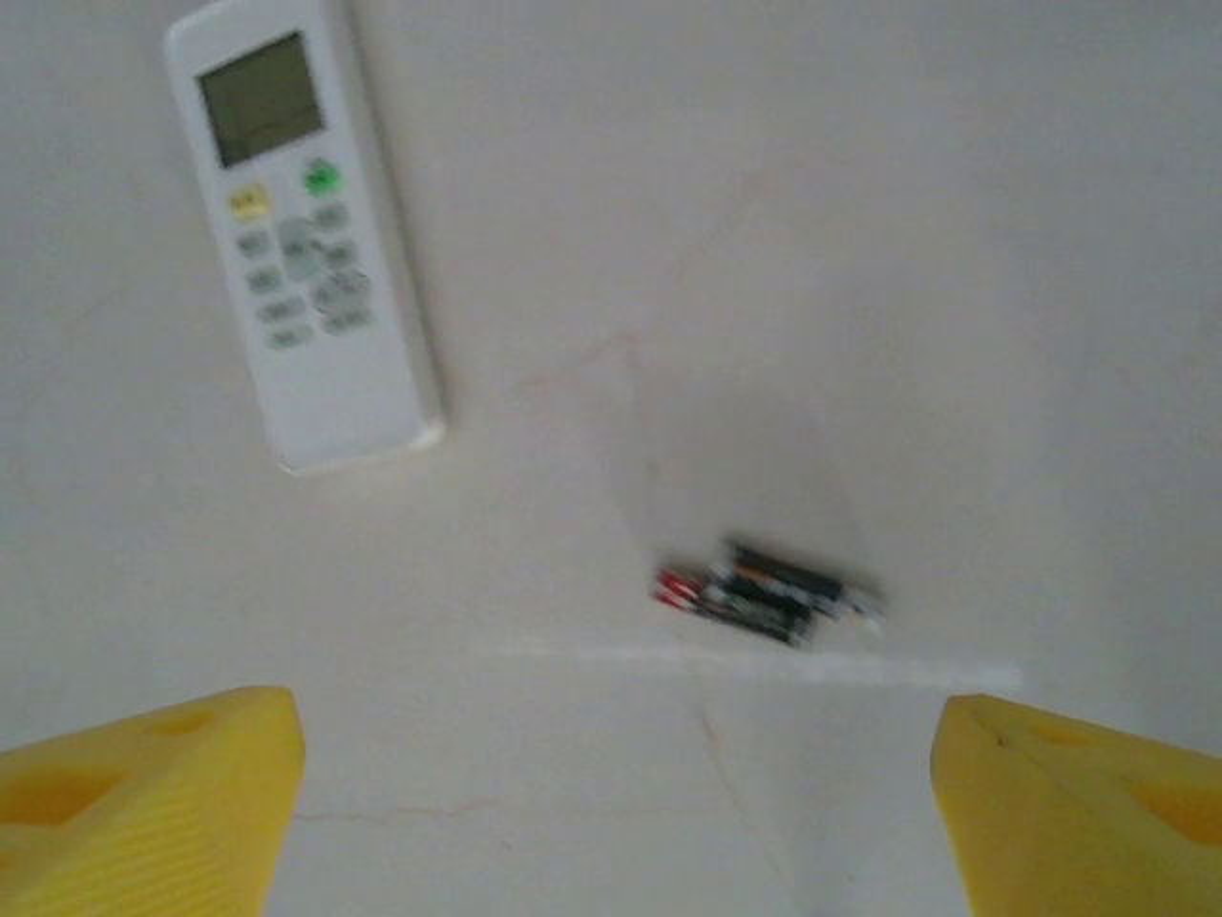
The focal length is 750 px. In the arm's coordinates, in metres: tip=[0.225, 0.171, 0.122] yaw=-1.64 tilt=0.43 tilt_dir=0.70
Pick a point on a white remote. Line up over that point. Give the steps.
White remote: pixel (264, 71)
Where the gripper would land: (743, 521)
Gap right in the image ≈ -0.129 m
Gap up in the image ≈ 0.118 m
Image right, in the arm's axes = (cos(yaw), sin(yaw)) = (cos(-1.64), sin(-1.64)) = (-0.069, -0.998)
Image up, in the arm's axes = (-sin(yaw), cos(yaw)) = (0.998, -0.069)
Move = gap right × image right + gap up × image up = -0.129 × (-0.069, -0.998) + 0.118 × (0.998, -0.069) = (0.127, 0.121) m
Target = tip + move = (0.225, 0.171) + (0.127, 0.121) = (0.352, 0.292) m
Length of the move = √(0.127² + 0.121²) = 0.175 m
Lined up to begin with (within 0.02 m)? 0.175 ≥ 0.02, so no
